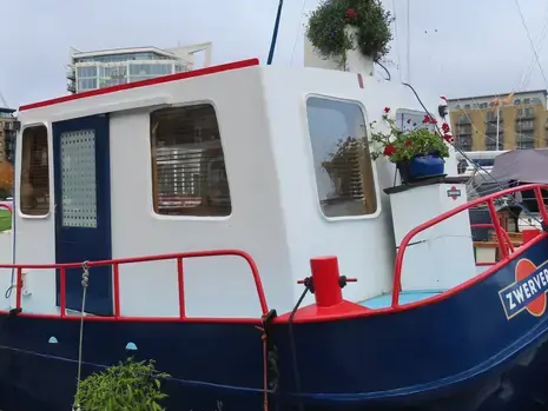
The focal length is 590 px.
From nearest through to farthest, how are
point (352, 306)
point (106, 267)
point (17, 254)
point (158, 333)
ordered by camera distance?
point (352, 306) < point (158, 333) < point (106, 267) < point (17, 254)

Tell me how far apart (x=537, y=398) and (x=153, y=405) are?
2492 millimetres

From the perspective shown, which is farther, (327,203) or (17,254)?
(17,254)

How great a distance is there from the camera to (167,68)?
626 cm

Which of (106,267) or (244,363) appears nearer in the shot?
(244,363)

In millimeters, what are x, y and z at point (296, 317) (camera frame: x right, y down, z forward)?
(130, 653, 3429)

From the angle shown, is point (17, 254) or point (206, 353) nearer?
point (206, 353)

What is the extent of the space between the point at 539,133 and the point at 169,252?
262 ft

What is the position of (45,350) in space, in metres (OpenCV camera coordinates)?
(-1.97, 1.25, 5.03)

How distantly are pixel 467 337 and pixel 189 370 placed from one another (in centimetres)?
180

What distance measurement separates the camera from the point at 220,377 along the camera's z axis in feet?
12.3

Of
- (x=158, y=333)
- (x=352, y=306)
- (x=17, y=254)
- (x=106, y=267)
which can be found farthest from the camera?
(x=17, y=254)

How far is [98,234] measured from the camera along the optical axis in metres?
4.92

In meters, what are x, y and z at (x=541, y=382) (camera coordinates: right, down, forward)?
(1.72, 1.13, 3.79)

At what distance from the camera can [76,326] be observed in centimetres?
465

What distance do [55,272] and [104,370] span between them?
1.34 m

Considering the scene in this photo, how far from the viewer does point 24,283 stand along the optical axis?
5.73 meters

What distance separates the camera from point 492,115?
80023mm

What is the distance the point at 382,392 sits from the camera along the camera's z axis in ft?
10.7

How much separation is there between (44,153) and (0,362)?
6.89 feet

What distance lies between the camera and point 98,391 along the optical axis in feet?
12.9

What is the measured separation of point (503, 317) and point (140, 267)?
2.68 m

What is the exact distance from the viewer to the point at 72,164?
5.14 meters
